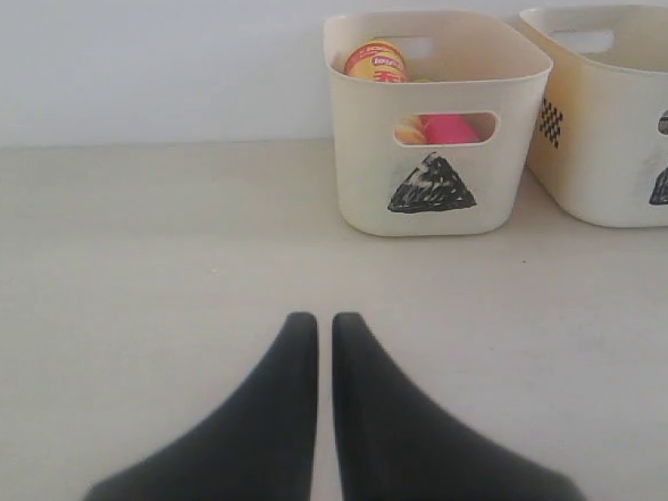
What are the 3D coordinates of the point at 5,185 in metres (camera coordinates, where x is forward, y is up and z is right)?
(0.582, 0.068, -0.343)

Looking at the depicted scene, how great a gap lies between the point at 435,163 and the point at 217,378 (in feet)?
0.762

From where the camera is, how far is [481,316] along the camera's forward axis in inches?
16.24

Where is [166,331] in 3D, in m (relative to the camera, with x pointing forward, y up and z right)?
(0.399, -0.057, -0.119)

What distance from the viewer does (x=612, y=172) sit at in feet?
1.525

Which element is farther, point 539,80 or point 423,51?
point 423,51

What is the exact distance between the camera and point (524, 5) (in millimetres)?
613

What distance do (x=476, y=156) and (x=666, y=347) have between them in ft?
0.611

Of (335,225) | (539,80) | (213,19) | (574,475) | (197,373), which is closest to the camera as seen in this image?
(574,475)

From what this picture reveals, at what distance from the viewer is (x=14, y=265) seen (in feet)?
1.525

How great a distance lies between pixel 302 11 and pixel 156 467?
604mm

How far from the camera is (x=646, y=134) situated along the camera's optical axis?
0.437 meters

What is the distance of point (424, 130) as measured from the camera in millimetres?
491

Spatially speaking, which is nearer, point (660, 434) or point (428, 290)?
point (660, 434)

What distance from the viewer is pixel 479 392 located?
0.354 meters

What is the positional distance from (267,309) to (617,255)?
11.57 inches

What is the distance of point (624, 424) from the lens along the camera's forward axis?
335 millimetres

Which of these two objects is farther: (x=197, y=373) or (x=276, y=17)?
(x=276, y=17)

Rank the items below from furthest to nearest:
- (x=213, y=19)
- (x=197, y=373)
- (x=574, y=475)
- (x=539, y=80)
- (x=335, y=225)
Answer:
1. (x=213, y=19)
2. (x=335, y=225)
3. (x=539, y=80)
4. (x=197, y=373)
5. (x=574, y=475)

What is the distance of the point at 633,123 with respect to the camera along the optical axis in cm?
43.5

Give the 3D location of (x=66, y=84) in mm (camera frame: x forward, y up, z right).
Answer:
(622, 187, -301)

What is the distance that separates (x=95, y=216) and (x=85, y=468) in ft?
0.927

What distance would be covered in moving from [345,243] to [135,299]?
17.9cm
